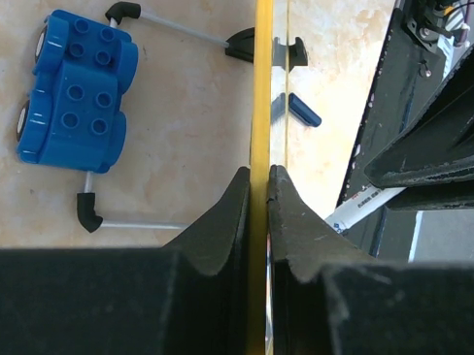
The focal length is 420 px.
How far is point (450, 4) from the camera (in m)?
0.57
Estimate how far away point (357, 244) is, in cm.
41.5
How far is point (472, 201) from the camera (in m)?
0.16
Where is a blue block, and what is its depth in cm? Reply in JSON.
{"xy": [74, 131], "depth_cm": 23.1}
